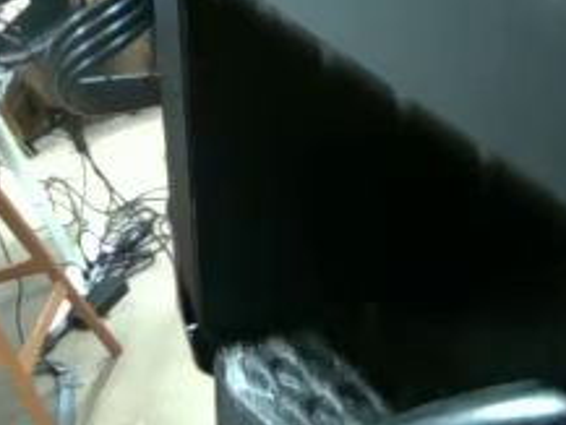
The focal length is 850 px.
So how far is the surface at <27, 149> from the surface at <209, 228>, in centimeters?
386.5 cm

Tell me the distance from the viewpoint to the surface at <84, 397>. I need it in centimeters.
230.4 cm

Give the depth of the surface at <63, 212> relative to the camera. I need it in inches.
127.5 in

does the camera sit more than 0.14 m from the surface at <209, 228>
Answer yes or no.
no

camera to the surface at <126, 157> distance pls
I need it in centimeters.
363.5 cm

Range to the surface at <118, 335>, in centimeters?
251.7 cm

